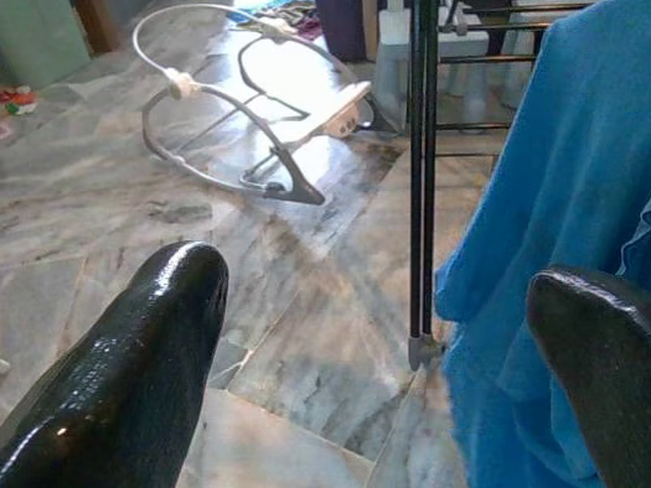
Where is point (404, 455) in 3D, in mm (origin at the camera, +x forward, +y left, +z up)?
(812, -131, -349)

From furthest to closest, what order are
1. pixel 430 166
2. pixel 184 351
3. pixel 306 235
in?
pixel 306 235 > pixel 430 166 > pixel 184 351

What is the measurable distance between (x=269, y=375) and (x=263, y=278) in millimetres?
251

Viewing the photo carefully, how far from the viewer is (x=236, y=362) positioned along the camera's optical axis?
0.97 meters

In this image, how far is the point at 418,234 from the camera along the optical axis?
0.82m

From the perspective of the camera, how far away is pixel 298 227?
1.23 metres

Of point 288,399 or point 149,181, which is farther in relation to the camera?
point 149,181

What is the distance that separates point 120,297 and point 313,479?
0.81 meters

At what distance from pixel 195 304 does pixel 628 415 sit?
6.9 centimetres

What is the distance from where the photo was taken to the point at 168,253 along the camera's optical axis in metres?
0.09

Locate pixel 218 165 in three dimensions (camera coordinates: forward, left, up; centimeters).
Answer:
(145.9, 30.8, 22.8)

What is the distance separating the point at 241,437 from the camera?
862mm

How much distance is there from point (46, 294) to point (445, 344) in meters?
0.89

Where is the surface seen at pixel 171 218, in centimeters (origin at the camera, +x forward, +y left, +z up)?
(130.5, 39.5, 6.6)

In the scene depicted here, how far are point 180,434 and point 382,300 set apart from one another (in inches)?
38.53

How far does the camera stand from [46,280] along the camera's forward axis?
118.8cm

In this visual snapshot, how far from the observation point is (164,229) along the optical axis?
127.5cm

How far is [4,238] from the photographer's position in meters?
1.32

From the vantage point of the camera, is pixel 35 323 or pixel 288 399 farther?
pixel 35 323

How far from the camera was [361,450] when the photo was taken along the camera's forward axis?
0.82 metres

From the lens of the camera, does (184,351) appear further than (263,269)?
No

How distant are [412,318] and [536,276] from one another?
785mm

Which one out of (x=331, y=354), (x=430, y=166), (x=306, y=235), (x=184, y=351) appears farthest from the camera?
(x=306, y=235)
